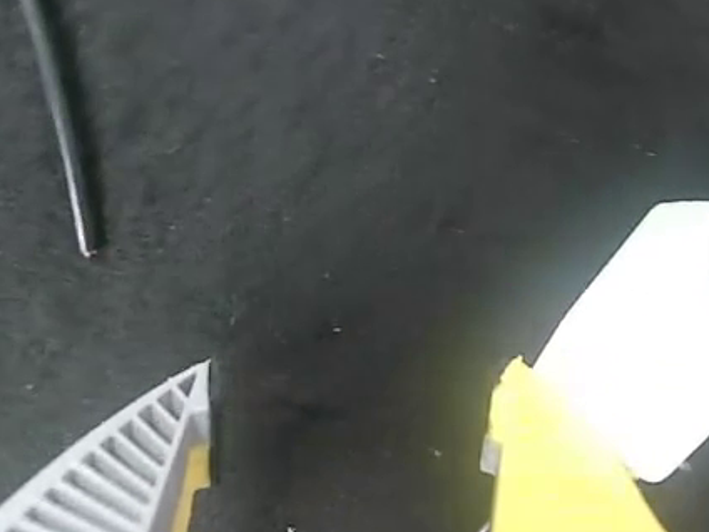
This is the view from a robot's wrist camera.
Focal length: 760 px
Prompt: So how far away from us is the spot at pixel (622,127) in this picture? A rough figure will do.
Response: 16 cm from the camera.

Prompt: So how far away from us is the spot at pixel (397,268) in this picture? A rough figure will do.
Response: 15 cm from the camera.

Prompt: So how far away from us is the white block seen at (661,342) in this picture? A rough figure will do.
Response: 14 cm from the camera.

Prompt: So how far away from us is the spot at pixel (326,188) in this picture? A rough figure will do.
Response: 15 cm from the camera.

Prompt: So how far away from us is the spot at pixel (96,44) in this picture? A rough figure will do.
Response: 14 cm from the camera.

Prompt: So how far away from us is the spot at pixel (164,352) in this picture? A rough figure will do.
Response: 14 cm from the camera.

